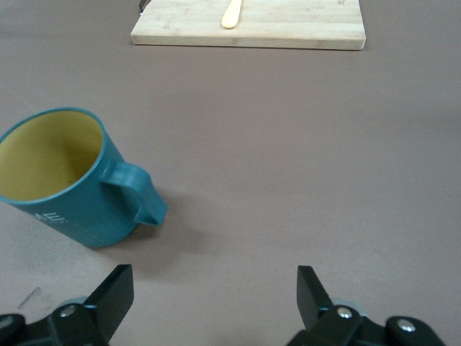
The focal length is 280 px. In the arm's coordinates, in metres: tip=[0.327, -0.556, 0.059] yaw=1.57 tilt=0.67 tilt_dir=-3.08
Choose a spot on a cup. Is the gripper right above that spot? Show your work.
Cup: at (66, 176)
Spot straight below the gripper: (225, 301)
Error right in the picture ≈ -0.142 m
Error up in the picture ≈ 0.104 m
Picture right, in the arm's axes = (cos(yaw), sin(yaw)) = (cos(1.57), sin(1.57)) = (0.001, 1.000)
Picture up, in the arm's axes = (-sin(yaw), cos(yaw)) = (-1.000, 0.001)
Move = error right * picture right + error up * picture up = -0.142 * (0.001, 1.000) + 0.104 * (-1.000, 0.001) = (-0.104, -0.142) m
Target = tip + move = (0.327, -0.556) + (-0.104, -0.142) = (0.223, -0.698) m
Distance to move = sqrt((-0.104)^2 + (-0.142)^2) = 0.176 m
Lined up (within 0.02 m)? 0.176 >= 0.02, so no
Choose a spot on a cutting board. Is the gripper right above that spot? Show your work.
Cutting board: at (314, 24)
Spot straight below the gripper: (225, 301)
Error right in the picture ≈ 0.128 m
Error up in the picture ≈ 0.349 m
Picture right, in the arm's axes = (cos(yaw), sin(yaw)) = (cos(1.57), sin(1.57)) = (0.001, 1.000)
Picture up, in the arm's axes = (-sin(yaw), cos(yaw)) = (-1.000, 0.001)
Move = error right * picture right + error up * picture up = 0.128 * (0.001, 1.000) + 0.349 * (-1.000, 0.001) = (-0.349, 0.128) m
Target = tip + move = (0.327, -0.556) + (-0.349, 0.128) = (-0.022, -0.428) m
Distance to move = sqrt((-0.349)^2 + 0.128^2) = 0.372 m
Lined up (within 0.02 m)? 0.372 >= 0.02, so no
